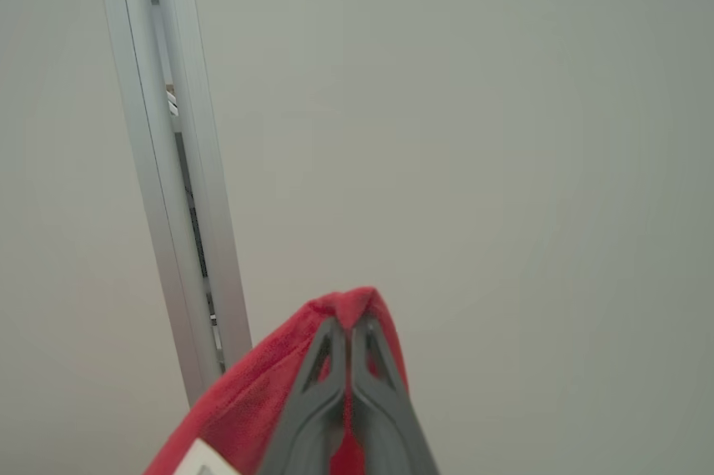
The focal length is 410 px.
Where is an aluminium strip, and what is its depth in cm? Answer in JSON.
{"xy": [176, 209], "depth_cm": 37.1}
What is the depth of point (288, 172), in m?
0.37
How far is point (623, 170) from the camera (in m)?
0.38
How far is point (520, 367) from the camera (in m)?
0.42
